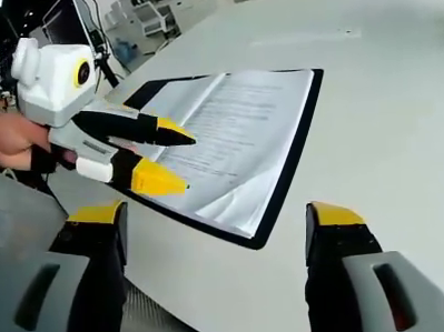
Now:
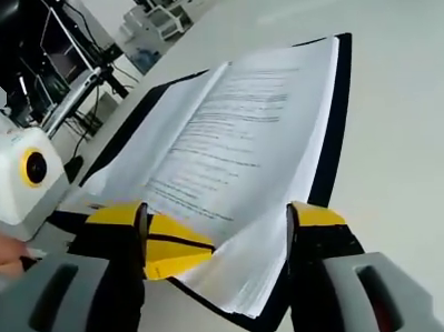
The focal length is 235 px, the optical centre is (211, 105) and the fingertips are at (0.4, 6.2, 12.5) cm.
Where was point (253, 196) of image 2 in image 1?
[249, 165]
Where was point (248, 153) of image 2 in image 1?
[247, 138]
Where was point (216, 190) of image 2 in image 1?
[221, 159]
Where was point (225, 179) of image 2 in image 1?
[229, 152]
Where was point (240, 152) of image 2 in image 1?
[241, 137]
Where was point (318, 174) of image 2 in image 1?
[287, 161]
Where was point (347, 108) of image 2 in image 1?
[311, 123]
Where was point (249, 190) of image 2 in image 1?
[247, 161]
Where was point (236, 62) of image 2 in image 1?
[234, 75]
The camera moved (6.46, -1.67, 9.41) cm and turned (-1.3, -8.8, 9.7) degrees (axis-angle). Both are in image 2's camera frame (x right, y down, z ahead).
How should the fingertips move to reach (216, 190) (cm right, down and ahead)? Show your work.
Match in image 1: (221, 159)
Lens distortion: small
Without the rotation = (221, 159) rotated by (1.3, 8.8, -9.7) degrees = (266, 149)
Shift in x = 266 - 216 = 50 px
Pixels from centre = 266 - 211 = 55 px
Depth = (focal length * move right - pixels from centre * move ahead) / shift = (235 * 6.46 - 55 * 9.41) / 50 = (1518.1 - 517.55) / 50 = 1000.55 / 50 = 20.0 cm
Right of the camera ≈ 0.4 cm
Down from the camera ≈ 7.6 cm
From the fingertips = (right, down, depth) - fingertips = (0.4, 7.6, 20.0) - (0.4, 6.2, 12.5) = (0.0, 1.4, 7.5) cm
Between the fingers? no
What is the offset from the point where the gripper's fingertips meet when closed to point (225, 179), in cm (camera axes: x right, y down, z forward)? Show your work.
Match in image 1: (229, 152)
Lens distortion: small
Without the rotation = (229, 152) rotated by (1.3, 8.8, -9.7) degrees = (273, 141)
Shift in x = 273 - 225 = 48 px
Pixels from centre = 273 - 211 = 62 px
Depth = (focal length * move right - pixels from centre * move ahead) / shift = (235 * 6.46 - 62 * 9.41) / 48 = (1518.1 - 583.42) / 48 = 934.68 / 48 = 19.5 cm
Right of the camera ≈ 1.2 cm
Down from the camera ≈ 6.4 cm
From the fingertips = (right, down, depth) - fingertips = (1.2, 6.4, 19.5) - (0.4, 6.2, 12.5) = (0.8, 0.2, 7.0) cm
Between the fingers? no
